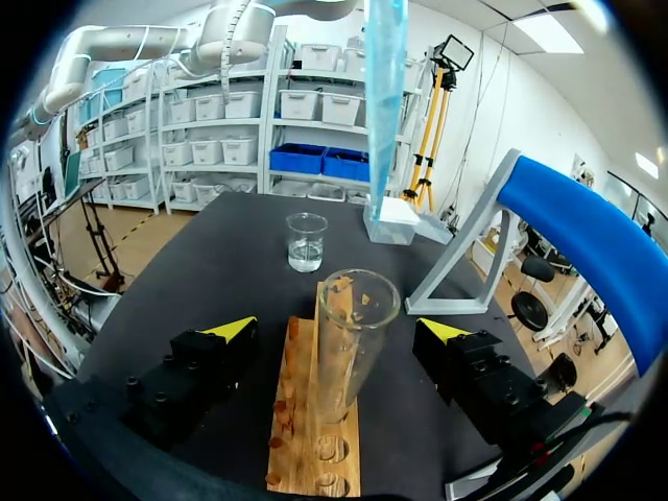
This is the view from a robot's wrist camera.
lens-to-wooden rack distance (feet)	0.5
depth at the surface at (351, 171) (feet)	5.3
camera range to the surface at (267, 130) (feet)	5.0
